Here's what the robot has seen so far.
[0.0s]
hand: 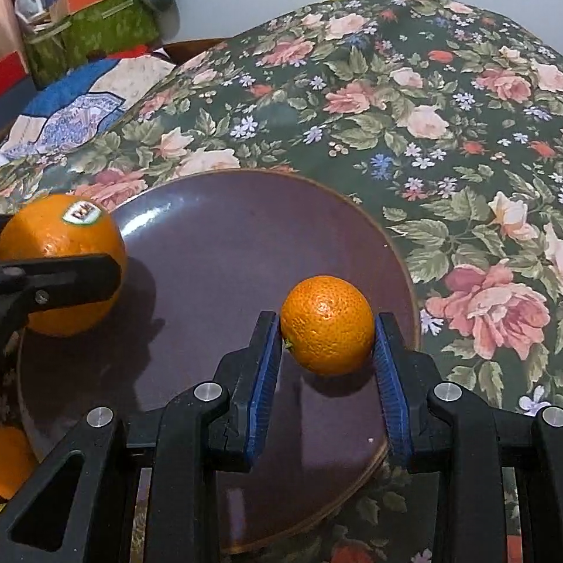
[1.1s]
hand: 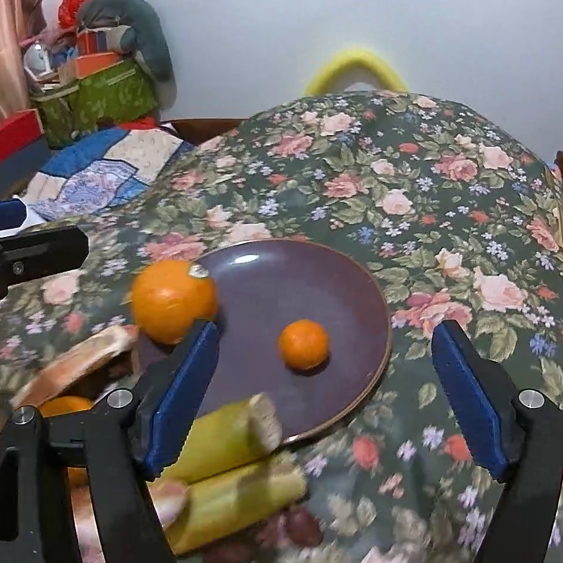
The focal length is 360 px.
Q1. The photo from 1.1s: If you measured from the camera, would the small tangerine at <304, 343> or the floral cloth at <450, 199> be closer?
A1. the small tangerine

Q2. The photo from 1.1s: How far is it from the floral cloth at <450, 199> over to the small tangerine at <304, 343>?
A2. 29 centimetres

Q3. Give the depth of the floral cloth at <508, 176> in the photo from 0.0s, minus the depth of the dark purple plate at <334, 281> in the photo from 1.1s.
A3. -8 centimetres

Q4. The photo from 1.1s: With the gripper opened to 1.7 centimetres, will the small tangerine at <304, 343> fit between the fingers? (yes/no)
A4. no

